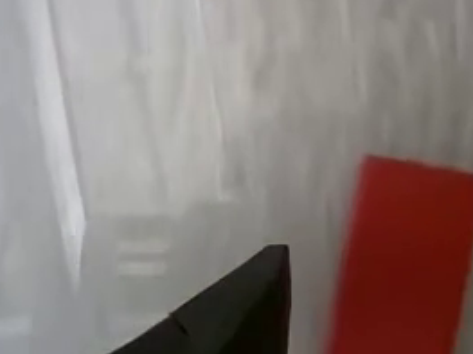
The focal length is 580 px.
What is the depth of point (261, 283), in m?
0.088
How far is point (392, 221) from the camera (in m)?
0.112
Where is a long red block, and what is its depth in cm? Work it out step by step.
Pixel: (405, 263)
Endpoints: (335, 323), (452, 345)
Size in the image = √((452 - 335)² + (345 - 323)²) = 119 px
Actual size ≈ 2.3 cm
Depth = focal length × actual size / size in the image = 580 × 2.3 / 119 = 11.2 cm
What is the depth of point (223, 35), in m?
0.129
